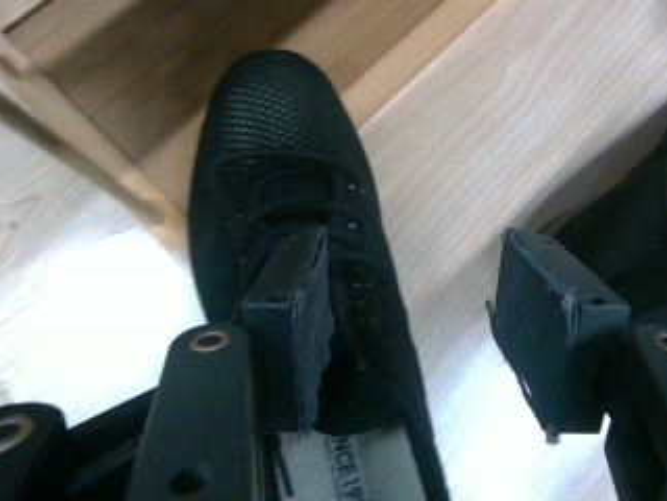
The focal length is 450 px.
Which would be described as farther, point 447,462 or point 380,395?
point 447,462

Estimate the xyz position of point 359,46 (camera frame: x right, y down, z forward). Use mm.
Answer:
(17, -130, 289)

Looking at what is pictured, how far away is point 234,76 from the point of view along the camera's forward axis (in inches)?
8.79

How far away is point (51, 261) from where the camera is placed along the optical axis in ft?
0.894

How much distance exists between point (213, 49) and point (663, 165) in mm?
261

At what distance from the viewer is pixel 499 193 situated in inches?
10.32

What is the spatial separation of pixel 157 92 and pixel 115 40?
4.9 centimetres

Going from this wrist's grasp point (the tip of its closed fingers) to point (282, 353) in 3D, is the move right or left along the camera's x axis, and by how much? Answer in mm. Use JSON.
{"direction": "left", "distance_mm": 28}

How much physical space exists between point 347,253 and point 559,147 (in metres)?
0.177

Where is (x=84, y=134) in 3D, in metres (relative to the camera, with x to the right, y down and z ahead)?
(-0.148, -0.069, 0.284)

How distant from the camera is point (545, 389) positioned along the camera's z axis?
0.080 meters

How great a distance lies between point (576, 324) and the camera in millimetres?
71

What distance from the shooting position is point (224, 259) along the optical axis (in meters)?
0.191

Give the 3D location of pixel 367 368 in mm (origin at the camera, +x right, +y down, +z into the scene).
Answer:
(13, 43, 163)

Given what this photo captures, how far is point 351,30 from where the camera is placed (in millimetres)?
293

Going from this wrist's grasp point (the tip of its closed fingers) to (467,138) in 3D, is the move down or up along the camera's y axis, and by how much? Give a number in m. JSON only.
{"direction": "up", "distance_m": 0.076}

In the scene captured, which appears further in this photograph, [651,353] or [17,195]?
[17,195]

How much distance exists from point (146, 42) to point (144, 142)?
0.071m

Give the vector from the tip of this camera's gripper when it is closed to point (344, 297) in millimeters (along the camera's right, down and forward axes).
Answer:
(-15, 9, 52)

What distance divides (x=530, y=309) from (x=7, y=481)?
82 millimetres

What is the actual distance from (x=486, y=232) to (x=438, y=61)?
0.117 m

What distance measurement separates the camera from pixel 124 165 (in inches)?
10.80

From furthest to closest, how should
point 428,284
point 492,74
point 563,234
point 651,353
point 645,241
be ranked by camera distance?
point 492,74 > point 428,284 > point 563,234 > point 645,241 > point 651,353

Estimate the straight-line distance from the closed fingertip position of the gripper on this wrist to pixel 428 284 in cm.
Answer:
14.4

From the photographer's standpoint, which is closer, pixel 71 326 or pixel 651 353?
pixel 651 353

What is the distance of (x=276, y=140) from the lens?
205 millimetres

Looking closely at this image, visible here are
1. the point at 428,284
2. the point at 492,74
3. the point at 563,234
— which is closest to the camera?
the point at 563,234
